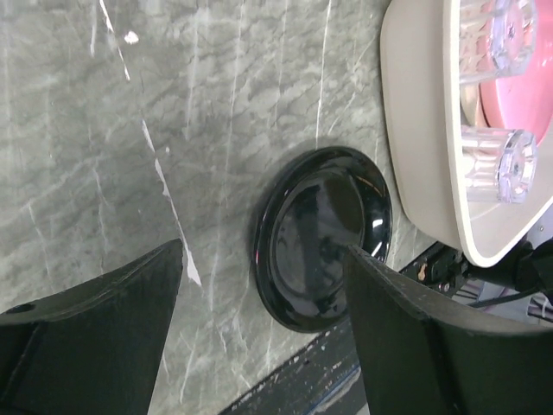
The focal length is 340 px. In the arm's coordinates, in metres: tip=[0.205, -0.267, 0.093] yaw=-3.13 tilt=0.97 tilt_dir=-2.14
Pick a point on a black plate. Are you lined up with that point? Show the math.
Black plate: at (327, 205)
Spot straight below the gripper: (186, 225)
Gap right in the picture ≈ 0.113 m
Gap up in the picture ≈ 0.007 m
Picture right, in the arm's axes = (cos(yaw), sin(yaw)) = (cos(-3.13), sin(-3.13)) = (-1.000, -0.012)
Picture up, in the arm's axes = (-sin(yaw), cos(yaw)) = (0.012, -1.000)
Move = gap right × picture right + gap up × picture up = 0.113 × (-1.000, -0.012) + 0.007 × (0.012, -1.000) = (-0.113, -0.008) m
New position = tip + move = (0.205, -0.267) + (-0.113, -0.008) = (0.092, -0.275) m
Distance to move = √((-0.113)² + (-0.008)²) = 0.113 m
Lined up (within 0.02 m)? 0.113 ≥ 0.02, so no
